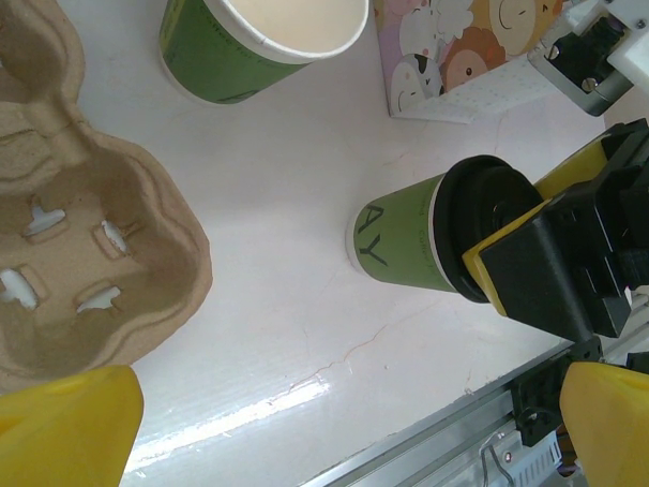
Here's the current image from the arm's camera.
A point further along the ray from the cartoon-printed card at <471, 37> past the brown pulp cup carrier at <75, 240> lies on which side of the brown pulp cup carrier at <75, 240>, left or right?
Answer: Left
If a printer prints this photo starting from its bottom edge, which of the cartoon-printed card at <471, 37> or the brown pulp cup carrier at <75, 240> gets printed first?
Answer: The brown pulp cup carrier
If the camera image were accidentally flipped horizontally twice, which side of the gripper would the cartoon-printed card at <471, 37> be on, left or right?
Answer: Right
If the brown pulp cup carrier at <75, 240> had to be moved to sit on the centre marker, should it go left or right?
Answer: Right
